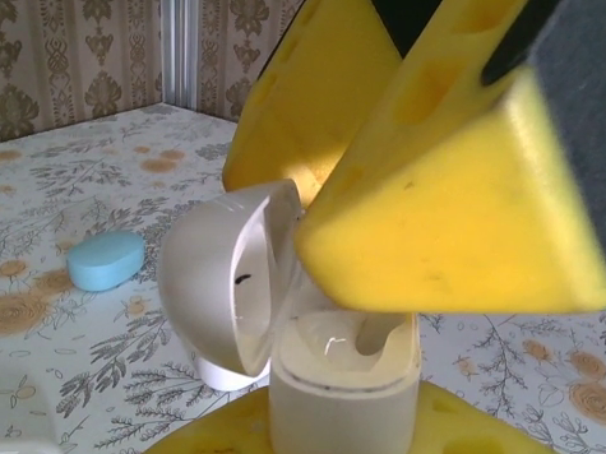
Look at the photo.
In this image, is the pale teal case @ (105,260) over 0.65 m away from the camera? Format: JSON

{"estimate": false}

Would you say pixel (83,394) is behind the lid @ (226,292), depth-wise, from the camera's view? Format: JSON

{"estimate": true}

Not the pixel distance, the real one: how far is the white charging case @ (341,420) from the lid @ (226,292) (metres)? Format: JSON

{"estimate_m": 0.020}

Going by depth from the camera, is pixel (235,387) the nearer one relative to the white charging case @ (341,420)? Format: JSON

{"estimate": false}

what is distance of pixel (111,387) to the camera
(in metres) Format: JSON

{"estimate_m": 0.296}

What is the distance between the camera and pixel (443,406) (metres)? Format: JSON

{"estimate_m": 0.074}

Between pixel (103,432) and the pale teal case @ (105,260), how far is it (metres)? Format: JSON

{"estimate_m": 0.136}

